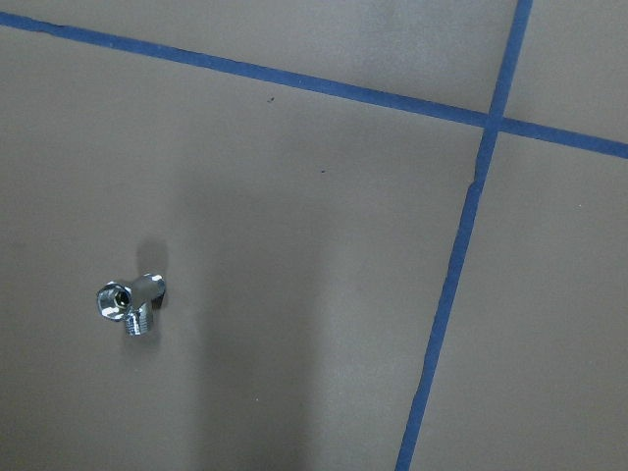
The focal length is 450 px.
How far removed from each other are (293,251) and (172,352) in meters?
0.125

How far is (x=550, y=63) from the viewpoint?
0.316 meters

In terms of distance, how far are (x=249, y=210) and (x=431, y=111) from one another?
151mm

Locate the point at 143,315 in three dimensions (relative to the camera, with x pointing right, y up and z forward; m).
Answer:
(-0.120, -0.057, 0.318)

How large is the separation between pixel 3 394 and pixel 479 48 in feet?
1.498

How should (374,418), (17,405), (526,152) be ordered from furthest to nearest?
1. (17,405)
2. (374,418)
3. (526,152)

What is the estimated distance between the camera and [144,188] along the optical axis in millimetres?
348

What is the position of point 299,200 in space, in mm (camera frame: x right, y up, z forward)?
(-12, 25, 338)

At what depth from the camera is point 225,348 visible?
0.349 meters

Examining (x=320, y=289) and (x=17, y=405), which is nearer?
(x=320, y=289)

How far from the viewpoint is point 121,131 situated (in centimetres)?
34.7

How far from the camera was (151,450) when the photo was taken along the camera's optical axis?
0.360 meters

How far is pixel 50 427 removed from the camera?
0.366 metres

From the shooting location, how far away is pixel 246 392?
1.148 ft

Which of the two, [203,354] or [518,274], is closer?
[518,274]

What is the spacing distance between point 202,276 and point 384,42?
0.218 meters

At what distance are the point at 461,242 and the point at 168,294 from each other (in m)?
0.225

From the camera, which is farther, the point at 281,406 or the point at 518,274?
the point at 281,406

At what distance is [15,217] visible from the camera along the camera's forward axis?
35.9 cm

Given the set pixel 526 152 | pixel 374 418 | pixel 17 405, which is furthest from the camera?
pixel 17 405

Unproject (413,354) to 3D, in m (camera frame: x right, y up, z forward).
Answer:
(0.073, -0.090, 0.336)

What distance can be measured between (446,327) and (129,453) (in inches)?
10.60

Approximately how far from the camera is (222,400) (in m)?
0.352
